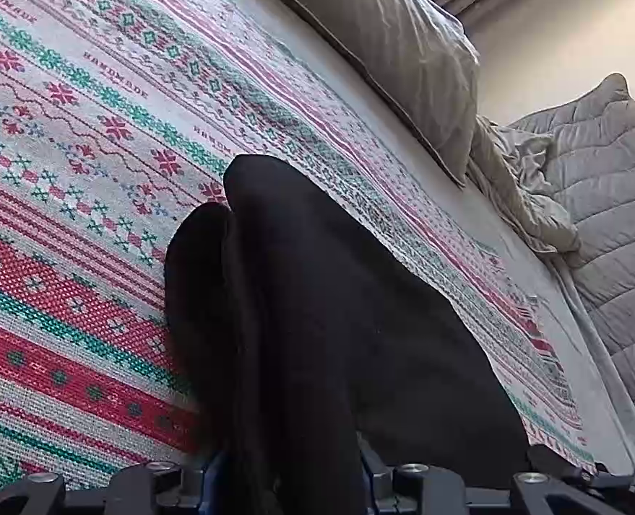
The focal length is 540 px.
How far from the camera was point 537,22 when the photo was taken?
86.15 inches

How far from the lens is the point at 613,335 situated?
46.56 inches

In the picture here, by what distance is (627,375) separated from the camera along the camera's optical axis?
111.9cm

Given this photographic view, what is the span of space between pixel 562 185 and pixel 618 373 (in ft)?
2.001

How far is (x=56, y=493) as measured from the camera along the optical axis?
82 millimetres

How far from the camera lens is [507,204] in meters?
1.252

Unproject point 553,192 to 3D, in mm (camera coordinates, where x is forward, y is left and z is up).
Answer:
(1502, -698, 207)

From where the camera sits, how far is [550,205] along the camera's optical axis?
141.0 centimetres

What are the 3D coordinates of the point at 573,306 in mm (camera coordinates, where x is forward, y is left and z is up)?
(1230, -634, -107)

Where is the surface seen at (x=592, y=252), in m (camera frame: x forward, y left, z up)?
(1.332, -0.742, 0.031)

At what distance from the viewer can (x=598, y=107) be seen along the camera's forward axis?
1612 mm

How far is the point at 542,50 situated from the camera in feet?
6.919

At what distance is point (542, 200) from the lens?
142.0 cm
